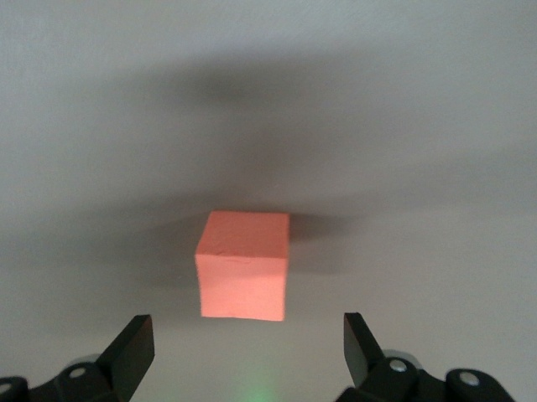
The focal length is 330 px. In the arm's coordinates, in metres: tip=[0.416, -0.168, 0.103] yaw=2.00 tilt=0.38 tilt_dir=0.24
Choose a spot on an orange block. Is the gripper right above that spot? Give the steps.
Orange block: at (243, 247)
Where the gripper would land: (262, 233)
Offset right in the image: about -0.013 m
Offset up in the image: about -0.004 m
Image right, in the arm's axes = (cos(yaw), sin(yaw)) = (cos(2.00), sin(2.00)) = (-0.416, 0.909)
Image up, in the arm's axes = (-sin(yaw), cos(yaw)) = (-0.909, -0.416)
Move = offset right * image right + offset up * image up = -0.013 * (-0.416, 0.909) + (-0.004) * (-0.909, -0.416) = (0.009, -0.010) m
Target = tip + move = (0.416, -0.168) + (0.009, -0.010) = (0.425, -0.178) m
Distance to move = sqrt(0.009^2 + (-0.010)^2) = 0.013 m
Lined up (within 0.02 m)? 0.013 < 0.02, so yes
